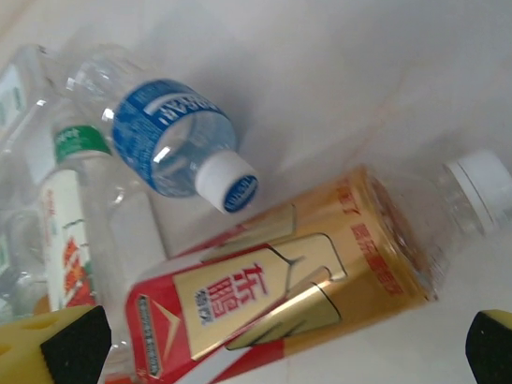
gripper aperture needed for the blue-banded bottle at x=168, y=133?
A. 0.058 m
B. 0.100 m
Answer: A
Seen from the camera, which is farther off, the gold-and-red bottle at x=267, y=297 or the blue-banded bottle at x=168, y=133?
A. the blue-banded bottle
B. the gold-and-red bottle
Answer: A
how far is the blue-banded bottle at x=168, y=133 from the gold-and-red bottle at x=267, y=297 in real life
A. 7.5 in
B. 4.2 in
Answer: B
